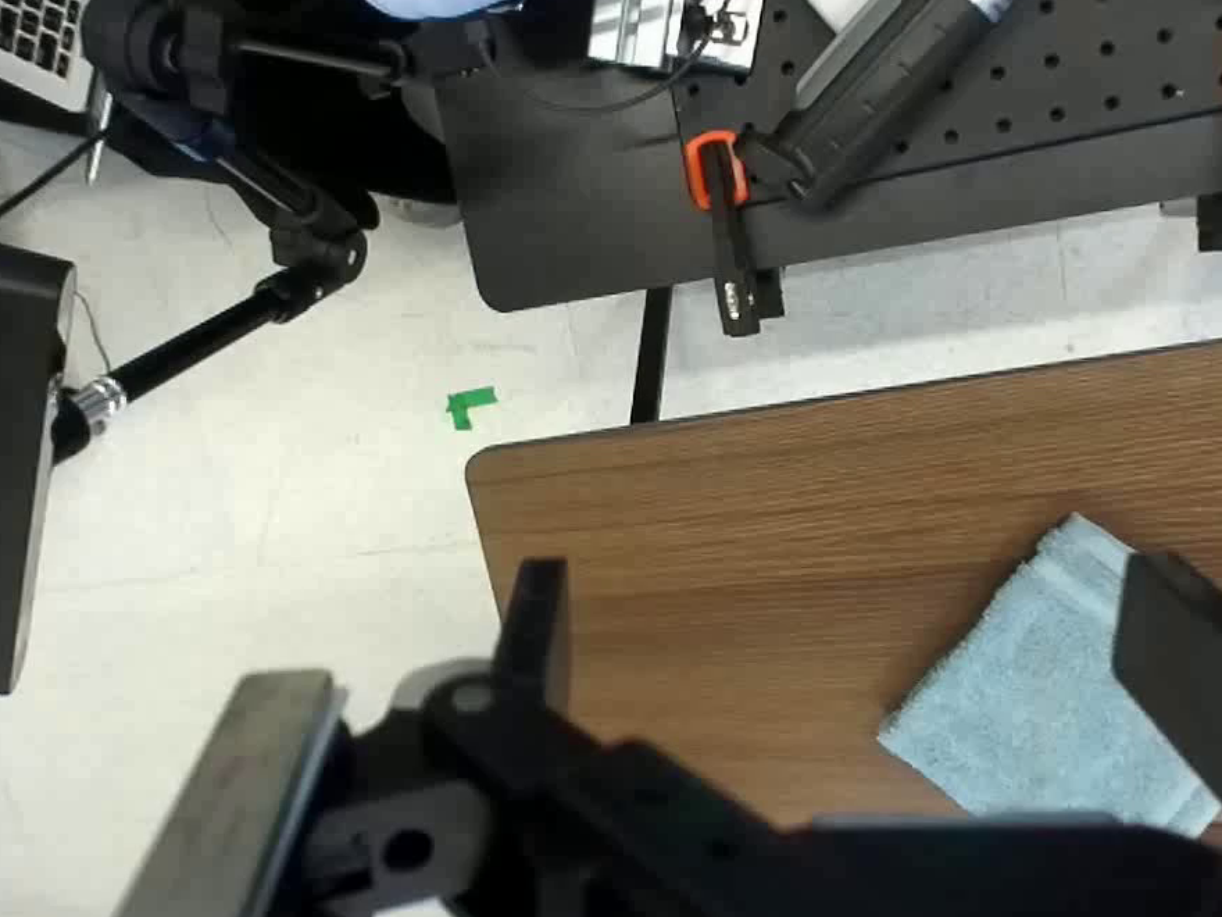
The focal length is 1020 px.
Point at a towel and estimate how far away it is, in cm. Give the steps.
Position in the image: (1021, 730)
Endpoints: (978, 622), (1209, 822)
Span in the image = √((1209 - 978)² + (822 - 622)²) = 306 px
Real span ≈ 17.8 cm
Depth = focal length × real span / span in the image = 1020 × 17.8 / 306 = 59.3 cm
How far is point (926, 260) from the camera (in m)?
1.300
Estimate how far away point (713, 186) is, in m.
0.560
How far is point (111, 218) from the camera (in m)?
1.585
